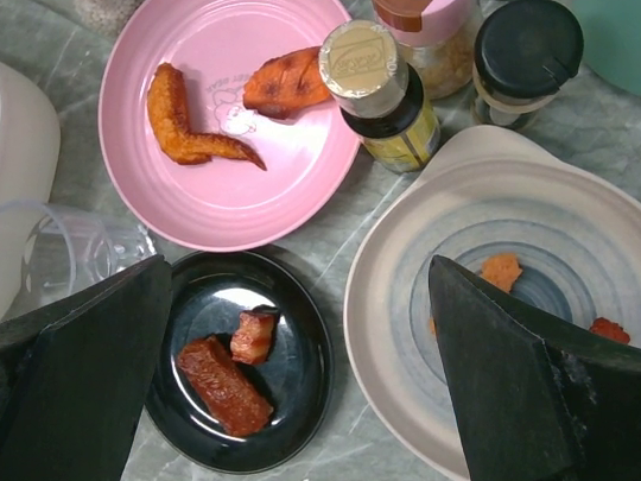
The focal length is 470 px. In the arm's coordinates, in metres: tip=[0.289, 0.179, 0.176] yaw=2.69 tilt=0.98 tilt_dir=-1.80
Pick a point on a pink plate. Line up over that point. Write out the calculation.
Pink plate: pixel (223, 103)
Going straight down, the gripper lands at: (384, 254)
Error right in the picture: about -0.116 m
Error up in the picture: about 0.106 m
Picture right, in the arm's axes = (cos(yaw), sin(yaw)) = (cos(2.69), sin(2.69)) = (-0.900, 0.436)
Picture up, in the arm's axes = (-sin(yaw), cos(yaw)) = (-0.436, -0.900)
Move = error right * picture right + error up * picture up = -0.116 * (-0.900, 0.436) + 0.106 * (-0.436, -0.900) = (0.058, -0.146) m
Target = tip + move = (0.289, 0.179) + (0.058, -0.146) = (0.347, 0.033) m
Distance to move = sqrt(0.058^2 + (-0.146)^2) = 0.157 m
Already lined up (within 0.02 m)? 0.157 >= 0.02, so no
